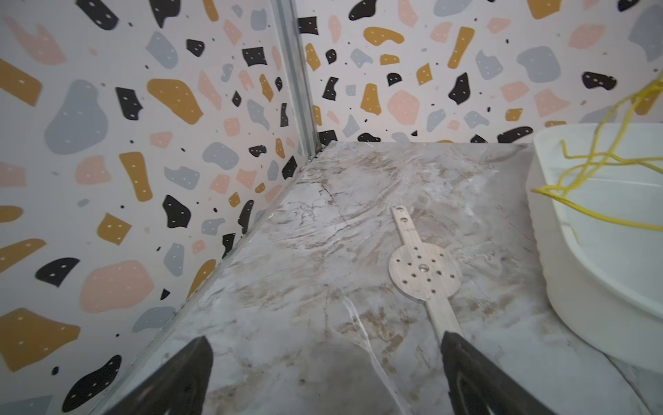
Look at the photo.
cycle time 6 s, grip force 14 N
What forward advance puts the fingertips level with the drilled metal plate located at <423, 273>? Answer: 113 mm.
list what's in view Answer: pale perforated part, white tub, yellow wires, speckled panels, gripper fingers
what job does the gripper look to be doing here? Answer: likely picking up the flat perforated part
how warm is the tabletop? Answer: can't tell from a photo
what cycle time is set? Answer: The cycle time is 6 s.
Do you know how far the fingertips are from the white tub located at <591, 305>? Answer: 175 mm.
